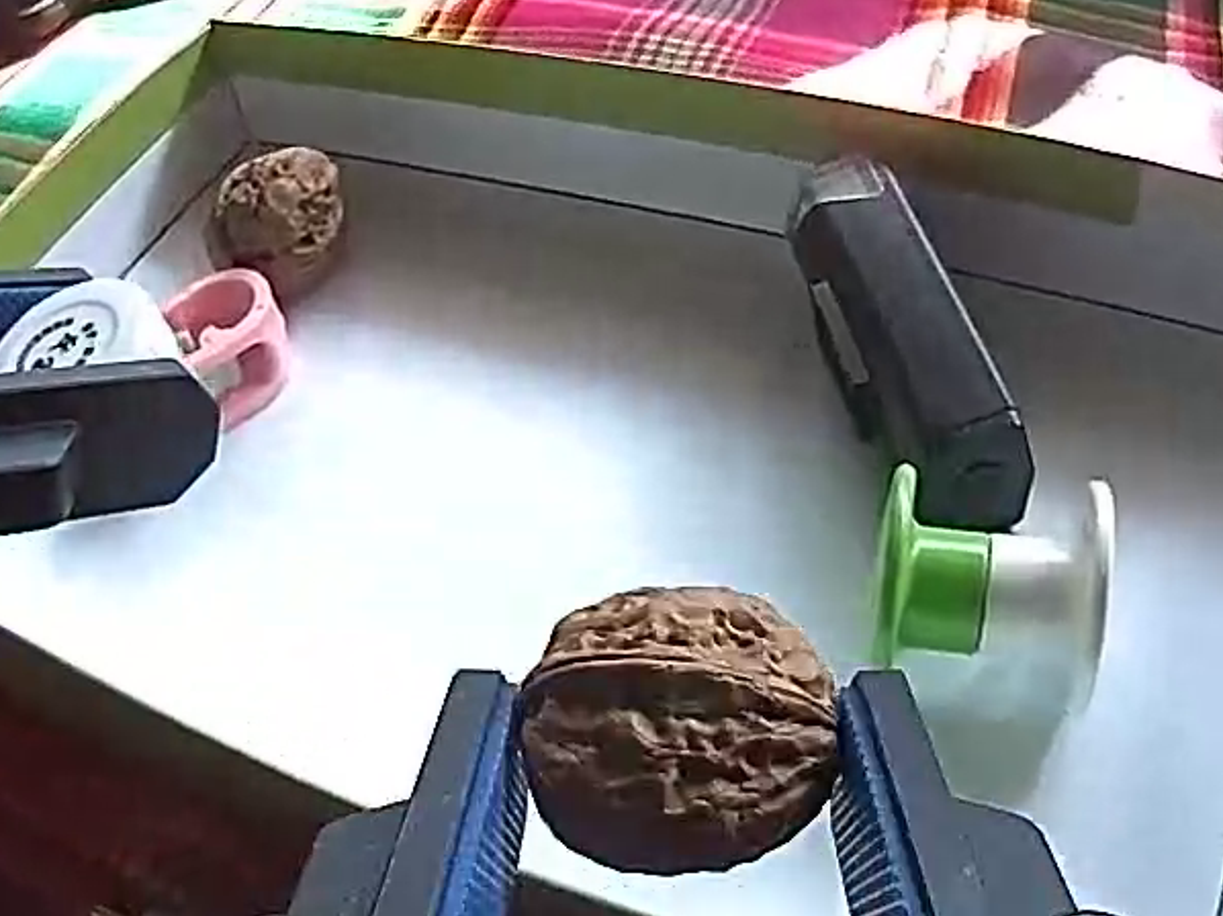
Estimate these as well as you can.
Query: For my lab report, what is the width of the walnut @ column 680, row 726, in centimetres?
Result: 2.8 cm
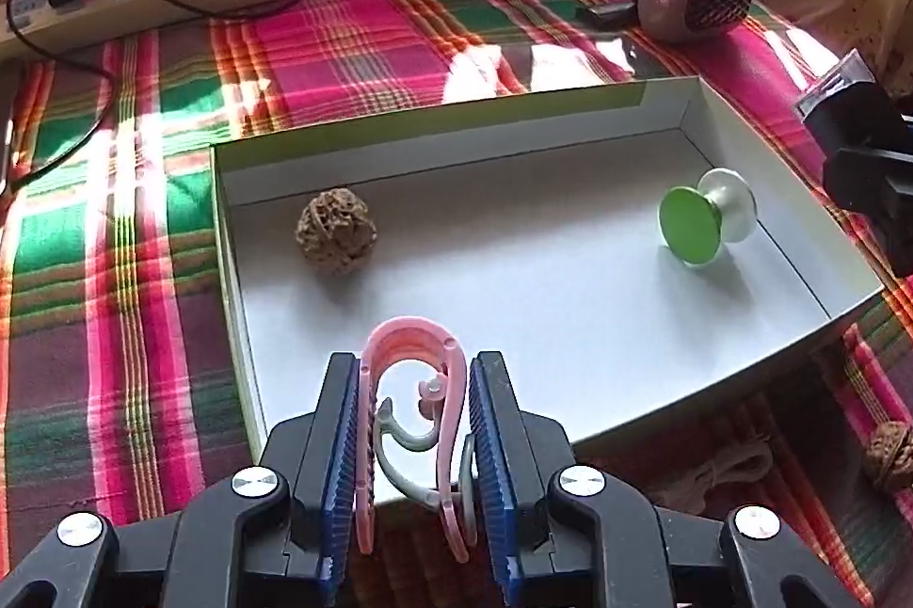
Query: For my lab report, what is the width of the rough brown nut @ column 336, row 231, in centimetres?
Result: 2.9 cm
